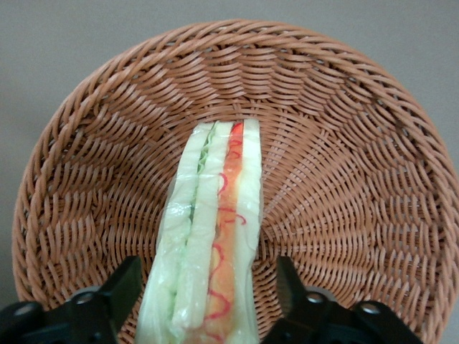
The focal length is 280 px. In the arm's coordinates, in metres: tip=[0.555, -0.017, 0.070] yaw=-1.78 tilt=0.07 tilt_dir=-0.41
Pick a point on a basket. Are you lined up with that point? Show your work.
Basket: pixel (361, 179)
Where the gripper would land: (210, 264)
Error right in the image ≈ 0.115 m
Error up in the image ≈ 0.042 m
Image right, in the arm's axes = (cos(yaw), sin(yaw)) = (cos(-1.78), sin(-1.78)) = (-0.208, -0.978)
Image up, in the arm's axes = (-sin(yaw), cos(yaw)) = (0.978, -0.208)
Move = error right · image right + error up · image up = 0.115 · (-0.208, -0.978) + 0.042 · (0.978, -0.208) = (0.017, -0.121) m
Goal = tip + move = (0.555, -0.017) + (0.017, -0.121) = (0.572, -0.138) m
Distance to move = √(0.017² + (-0.121)²) = 0.122 m
Lined up (within 0.02 m)? 0.122 ≥ 0.02, so no
